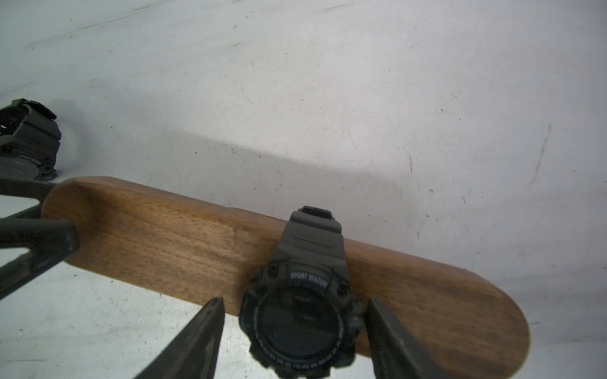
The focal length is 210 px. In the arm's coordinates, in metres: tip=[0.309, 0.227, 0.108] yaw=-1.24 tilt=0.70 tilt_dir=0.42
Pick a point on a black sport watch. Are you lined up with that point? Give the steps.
Black sport watch: at (302, 312)
Spot straight below the gripper: (296, 310)
Gap right in the image ~ 0.004 m
Gap up in the image ~ 0.002 m
Image right, in the arm's axes = (cos(yaw), sin(yaw)) = (cos(-1.24), sin(-1.24)) = (0.325, -0.946)
Image up, in the arm's axes = (-sin(yaw), cos(yaw)) = (0.946, 0.325)
Move = gap right * image right + gap up * image up = 0.004 * (0.325, -0.946) + 0.002 * (0.946, 0.325) = (0.003, -0.003) m
New position = tip + move = (0.309, 0.227) + (0.003, -0.003) = (0.312, 0.224) m
Distance to move = sqrt(0.003**2 + (-0.003)**2) = 0.004 m
Lined up (within 0.02 m)? 0.004 < 0.02, so yes
